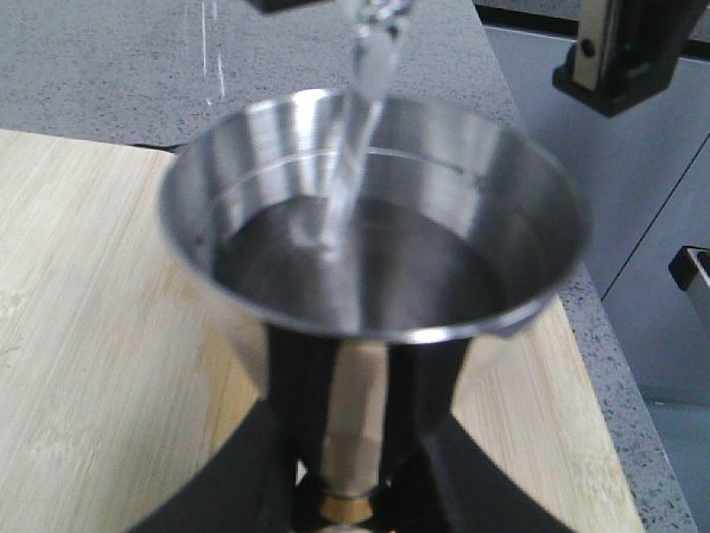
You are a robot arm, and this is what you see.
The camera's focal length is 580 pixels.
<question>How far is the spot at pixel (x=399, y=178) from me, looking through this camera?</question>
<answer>I'd estimate 116 mm.</answer>
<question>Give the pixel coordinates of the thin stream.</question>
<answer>(x=357, y=115)</answer>
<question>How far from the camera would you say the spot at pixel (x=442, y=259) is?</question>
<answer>Its depth is about 112 mm.</answer>
